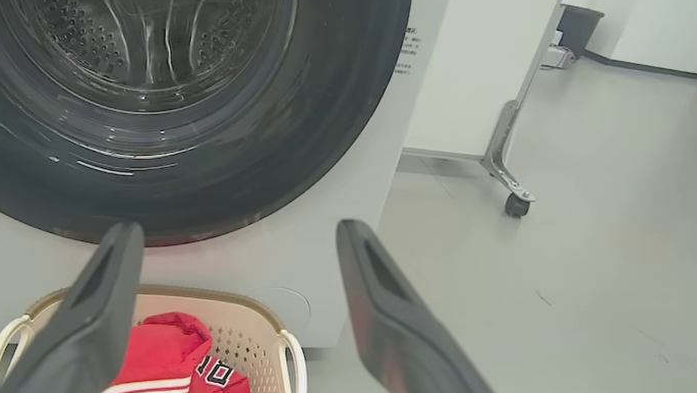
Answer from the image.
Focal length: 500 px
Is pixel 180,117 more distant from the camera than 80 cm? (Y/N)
N.
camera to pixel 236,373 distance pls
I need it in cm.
~54.9 cm.
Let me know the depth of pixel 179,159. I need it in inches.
~19.1 in.
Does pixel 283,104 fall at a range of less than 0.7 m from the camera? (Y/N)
Y.
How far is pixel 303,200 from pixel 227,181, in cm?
~11.1 cm.
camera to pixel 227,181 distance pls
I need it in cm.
~49.2 cm.
